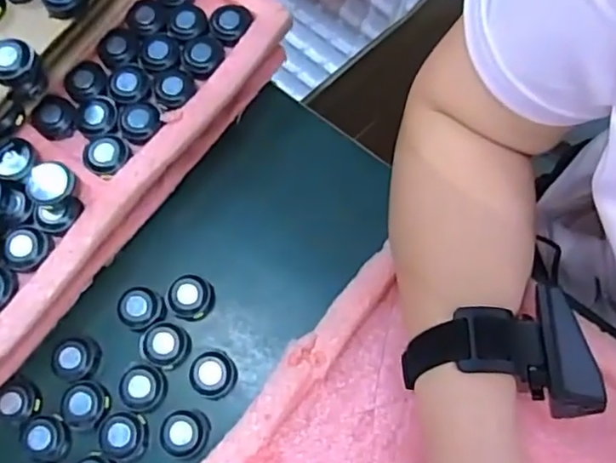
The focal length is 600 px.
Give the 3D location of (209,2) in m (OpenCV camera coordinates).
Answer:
(-0.075, -0.174, 0.458)

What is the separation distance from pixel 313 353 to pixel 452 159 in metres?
0.144

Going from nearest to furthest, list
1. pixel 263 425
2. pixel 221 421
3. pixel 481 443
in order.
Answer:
1. pixel 481 443
2. pixel 263 425
3. pixel 221 421

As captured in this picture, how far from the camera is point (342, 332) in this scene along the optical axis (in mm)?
374

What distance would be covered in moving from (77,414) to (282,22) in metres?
0.300

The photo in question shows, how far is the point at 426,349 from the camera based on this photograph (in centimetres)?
32.4

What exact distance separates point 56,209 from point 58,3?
0.133 m

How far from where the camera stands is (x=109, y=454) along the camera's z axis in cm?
37.8

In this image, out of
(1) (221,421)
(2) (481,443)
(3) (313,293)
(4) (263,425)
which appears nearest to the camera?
(2) (481,443)

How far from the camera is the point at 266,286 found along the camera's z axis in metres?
0.450

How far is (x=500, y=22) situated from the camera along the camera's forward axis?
0.944ft

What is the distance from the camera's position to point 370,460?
0.362 metres

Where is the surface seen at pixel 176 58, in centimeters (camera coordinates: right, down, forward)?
(-9.3, -12.3, 42.6)

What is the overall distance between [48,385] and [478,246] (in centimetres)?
28.9

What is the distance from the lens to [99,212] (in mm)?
388

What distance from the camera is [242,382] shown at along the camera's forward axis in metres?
0.414

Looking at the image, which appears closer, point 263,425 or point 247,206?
point 263,425

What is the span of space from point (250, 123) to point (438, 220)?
0.177 meters

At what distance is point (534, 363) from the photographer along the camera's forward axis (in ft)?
1.067

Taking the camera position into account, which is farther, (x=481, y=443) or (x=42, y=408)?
(x=42, y=408)

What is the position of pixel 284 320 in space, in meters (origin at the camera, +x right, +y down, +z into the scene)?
(-0.017, 0.065, 0.441)

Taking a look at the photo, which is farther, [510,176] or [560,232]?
[560,232]

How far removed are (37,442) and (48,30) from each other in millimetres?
265
